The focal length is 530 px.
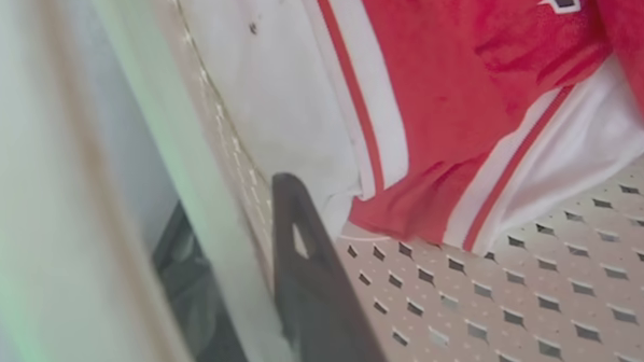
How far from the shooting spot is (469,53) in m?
0.18

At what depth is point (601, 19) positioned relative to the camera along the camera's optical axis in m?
0.19

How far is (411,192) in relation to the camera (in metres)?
0.21

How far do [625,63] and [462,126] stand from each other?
57 mm

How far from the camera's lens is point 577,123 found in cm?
20.9

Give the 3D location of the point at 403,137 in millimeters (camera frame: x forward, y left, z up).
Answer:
(190, -28, 16)

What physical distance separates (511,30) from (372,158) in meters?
0.06

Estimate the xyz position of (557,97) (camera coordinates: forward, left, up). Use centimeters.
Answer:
(20.5, -8.7, 3.1)

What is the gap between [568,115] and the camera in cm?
20.8

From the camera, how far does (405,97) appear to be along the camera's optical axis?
183mm

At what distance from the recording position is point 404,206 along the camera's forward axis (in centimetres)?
21.6

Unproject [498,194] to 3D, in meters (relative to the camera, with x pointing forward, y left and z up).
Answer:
(0.214, -0.067, -0.005)

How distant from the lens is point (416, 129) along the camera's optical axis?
19.0 cm

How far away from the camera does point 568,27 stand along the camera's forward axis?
0.19m
